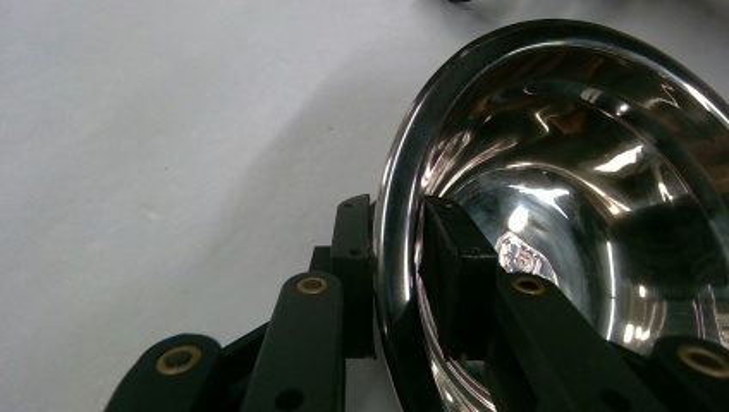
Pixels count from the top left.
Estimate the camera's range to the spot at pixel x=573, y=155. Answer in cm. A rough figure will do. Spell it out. Twelve centimetres
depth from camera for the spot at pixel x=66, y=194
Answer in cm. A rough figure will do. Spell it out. Ten centimetres
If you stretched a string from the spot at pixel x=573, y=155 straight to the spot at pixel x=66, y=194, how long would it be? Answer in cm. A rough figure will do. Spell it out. Fifteen centimetres
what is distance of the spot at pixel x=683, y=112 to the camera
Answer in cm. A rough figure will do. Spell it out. Ten centimetres
